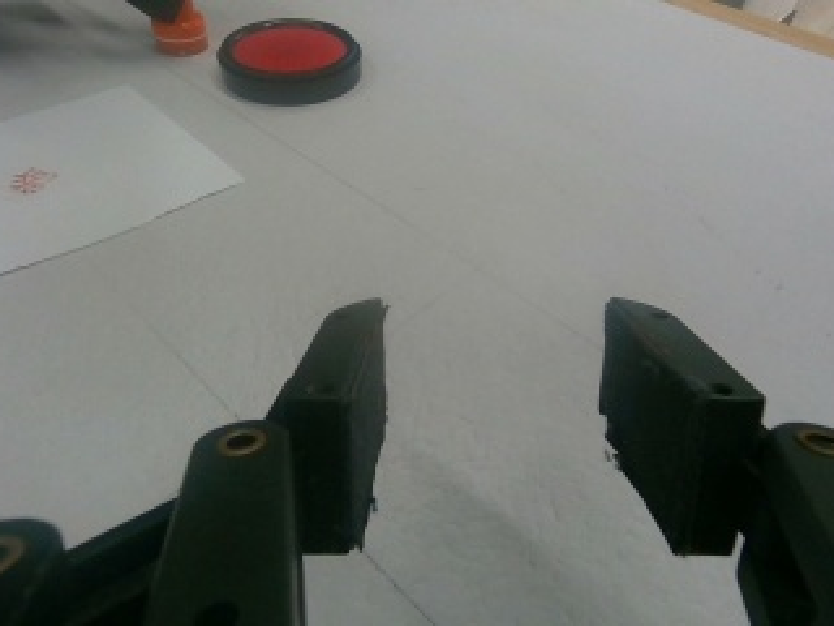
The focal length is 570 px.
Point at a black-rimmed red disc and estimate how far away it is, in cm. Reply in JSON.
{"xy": [290, 58], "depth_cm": 27.0}
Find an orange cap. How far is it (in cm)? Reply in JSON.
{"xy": [183, 32], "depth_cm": 28.6}
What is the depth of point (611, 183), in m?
0.236
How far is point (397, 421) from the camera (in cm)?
15.5
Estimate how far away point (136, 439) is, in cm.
14.7
